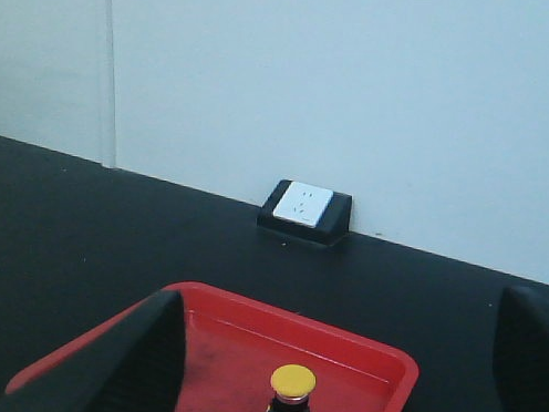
Prompt: How far must the end effector travel sideways and vertically to aim directly at the yellow button located at (292, 380)? [centimetres] Format: JSON Positive means right and down.
Response: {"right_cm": -4.0, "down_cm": 25.3}

Prompt: How far past the fingertips, in the pointing direction, is the yellow button located at (292, 380)? [centimetres] Format: JSON
Response: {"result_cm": 28.5}

